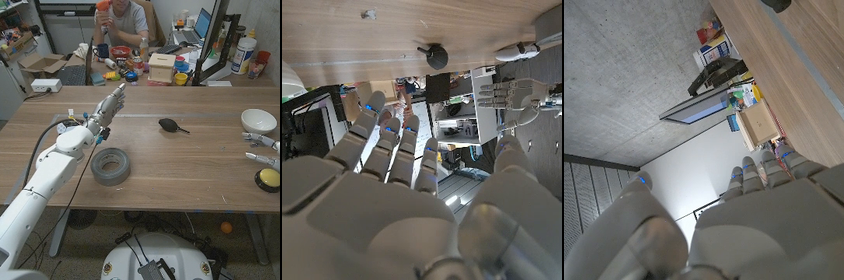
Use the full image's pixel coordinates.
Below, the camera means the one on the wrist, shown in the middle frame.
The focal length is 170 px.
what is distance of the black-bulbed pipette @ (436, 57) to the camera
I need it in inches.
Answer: It's about 17.0 in away.
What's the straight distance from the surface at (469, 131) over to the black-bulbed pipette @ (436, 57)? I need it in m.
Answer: ~2.242 m
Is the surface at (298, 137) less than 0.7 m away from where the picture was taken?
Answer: no
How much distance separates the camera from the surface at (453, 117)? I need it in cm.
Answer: Its depth is about 267.1 cm.
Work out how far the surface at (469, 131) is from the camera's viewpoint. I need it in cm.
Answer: Looks like 256.4 cm.
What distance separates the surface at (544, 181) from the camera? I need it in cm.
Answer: Depth: 222.9 cm.
